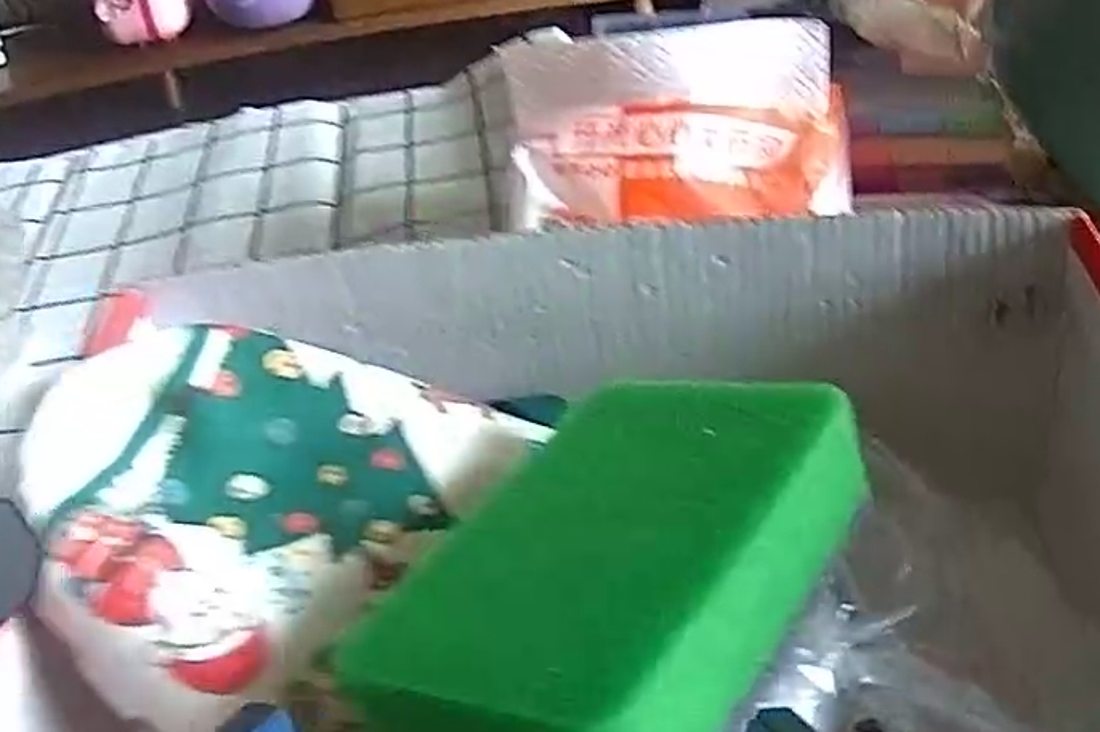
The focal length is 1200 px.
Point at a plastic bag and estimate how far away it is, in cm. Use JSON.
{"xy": [669, 124], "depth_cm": 42.2}
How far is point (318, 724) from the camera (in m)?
0.238
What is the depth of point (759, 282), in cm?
32.8
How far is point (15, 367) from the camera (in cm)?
50.2
